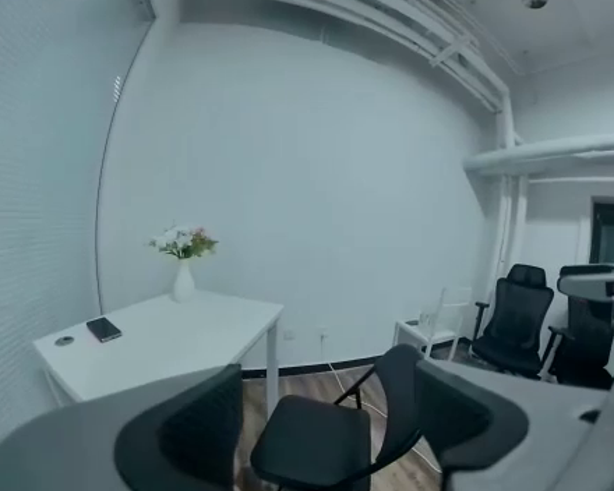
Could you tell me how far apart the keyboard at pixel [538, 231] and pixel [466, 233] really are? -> not in frame
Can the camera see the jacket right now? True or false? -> false
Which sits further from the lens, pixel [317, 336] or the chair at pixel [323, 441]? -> pixel [317, 336]
